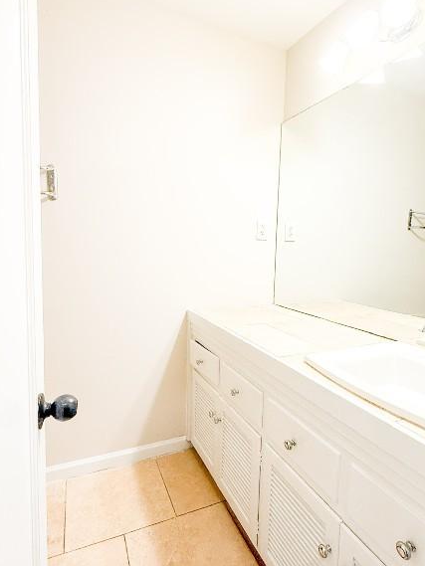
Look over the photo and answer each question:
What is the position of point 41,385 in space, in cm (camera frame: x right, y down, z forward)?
(-33, 20, 67)

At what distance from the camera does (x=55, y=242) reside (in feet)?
5.32

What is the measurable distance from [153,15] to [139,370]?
1.81m

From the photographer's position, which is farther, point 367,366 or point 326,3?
point 326,3

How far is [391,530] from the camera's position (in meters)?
0.66

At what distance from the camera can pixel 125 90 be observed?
1652mm

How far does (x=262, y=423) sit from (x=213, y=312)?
0.76 meters

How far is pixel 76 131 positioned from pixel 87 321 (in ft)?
2.97

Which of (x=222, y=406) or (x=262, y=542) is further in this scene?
(x=222, y=406)

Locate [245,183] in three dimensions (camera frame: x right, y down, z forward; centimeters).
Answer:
(20, -58, 193)

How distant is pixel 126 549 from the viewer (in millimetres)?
1330

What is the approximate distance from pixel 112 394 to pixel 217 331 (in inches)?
28.0

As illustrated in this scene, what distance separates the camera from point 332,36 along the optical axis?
63.2 inches

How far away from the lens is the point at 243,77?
1.87 metres

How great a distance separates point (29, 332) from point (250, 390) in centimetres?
87

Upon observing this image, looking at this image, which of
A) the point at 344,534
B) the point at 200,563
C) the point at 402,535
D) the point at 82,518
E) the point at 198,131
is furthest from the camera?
the point at 198,131

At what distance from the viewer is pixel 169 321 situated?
1.86 meters

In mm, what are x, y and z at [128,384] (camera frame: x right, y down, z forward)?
(-440, 542, 1822)

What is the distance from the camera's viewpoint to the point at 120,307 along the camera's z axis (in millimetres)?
1766

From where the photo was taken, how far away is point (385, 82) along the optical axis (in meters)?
1.36

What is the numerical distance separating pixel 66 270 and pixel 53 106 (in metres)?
0.74

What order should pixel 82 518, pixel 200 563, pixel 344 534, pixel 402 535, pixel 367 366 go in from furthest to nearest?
pixel 82 518 → pixel 200 563 → pixel 367 366 → pixel 344 534 → pixel 402 535
